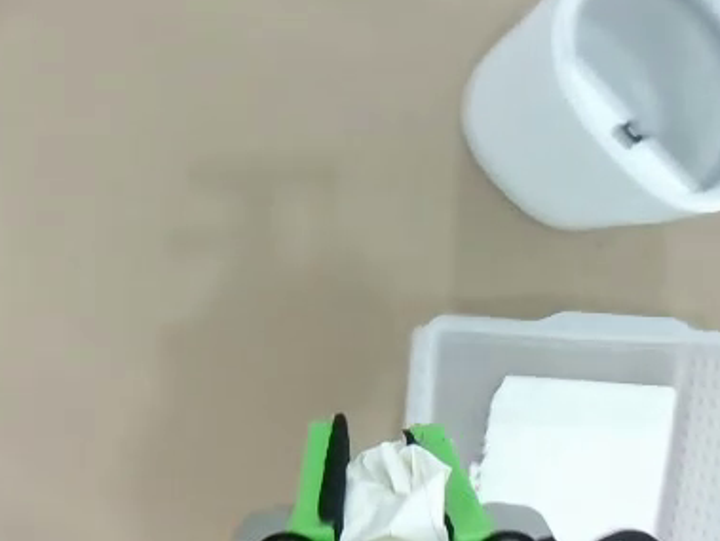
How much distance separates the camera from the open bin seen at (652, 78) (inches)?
Depth: 15.6in.
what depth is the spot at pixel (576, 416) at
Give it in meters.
Somewhere near 0.412m.
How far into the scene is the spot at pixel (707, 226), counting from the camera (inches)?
Maybe 17.0in.
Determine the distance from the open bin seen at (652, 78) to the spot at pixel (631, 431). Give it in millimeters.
Estimated: 228mm.
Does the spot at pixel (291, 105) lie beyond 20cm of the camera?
yes
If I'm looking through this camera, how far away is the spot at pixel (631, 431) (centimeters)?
41.8cm or so.
